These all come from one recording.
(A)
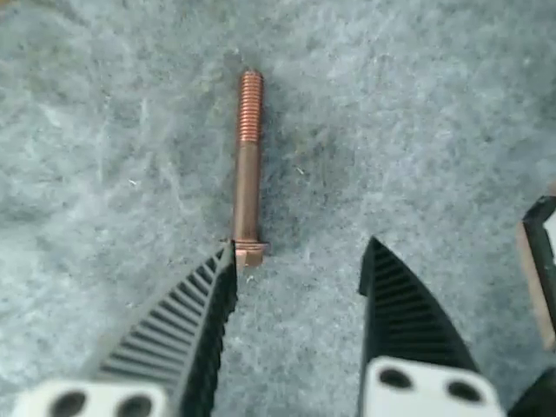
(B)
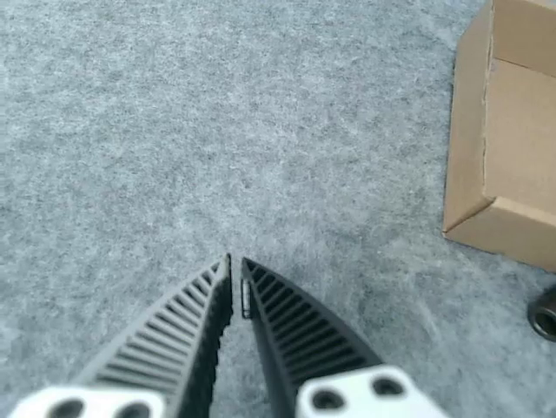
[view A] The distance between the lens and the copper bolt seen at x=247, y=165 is 5.5 in.
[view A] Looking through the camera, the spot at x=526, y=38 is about 5.5 in away.
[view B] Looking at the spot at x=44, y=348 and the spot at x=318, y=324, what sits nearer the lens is the spot at x=318, y=324.
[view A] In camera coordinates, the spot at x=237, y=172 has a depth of 5.5 in.
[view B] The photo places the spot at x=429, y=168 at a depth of 9.1 in.
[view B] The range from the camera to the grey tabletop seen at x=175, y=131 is 8.7 in.
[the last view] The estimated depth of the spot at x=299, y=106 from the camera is 9.5 in.
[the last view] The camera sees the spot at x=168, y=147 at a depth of 8.6 in.
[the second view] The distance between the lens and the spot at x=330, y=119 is 9.4 in.
